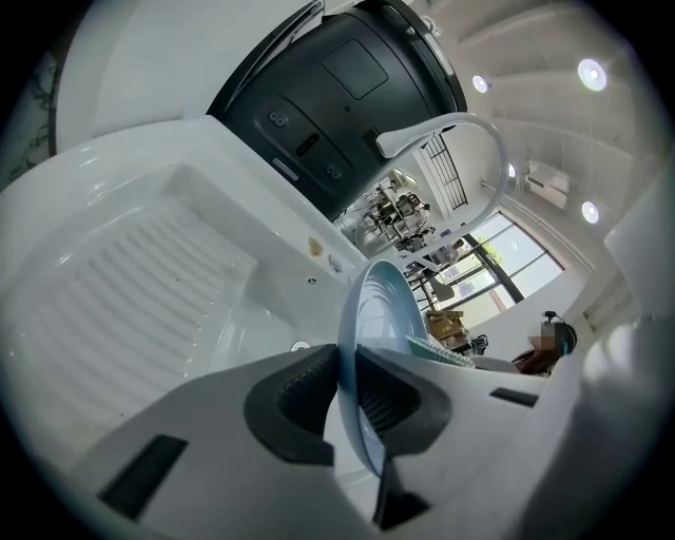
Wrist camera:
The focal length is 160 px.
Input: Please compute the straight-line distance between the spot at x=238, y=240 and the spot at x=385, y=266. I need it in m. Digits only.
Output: 0.215
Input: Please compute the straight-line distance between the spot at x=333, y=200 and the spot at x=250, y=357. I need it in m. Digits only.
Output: 0.527
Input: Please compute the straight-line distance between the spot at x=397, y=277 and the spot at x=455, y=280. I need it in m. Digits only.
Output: 5.555
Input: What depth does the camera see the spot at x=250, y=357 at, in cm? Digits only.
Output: 23.9
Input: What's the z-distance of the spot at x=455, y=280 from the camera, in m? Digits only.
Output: 4.418
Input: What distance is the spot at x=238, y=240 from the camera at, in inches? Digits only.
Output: 8.6
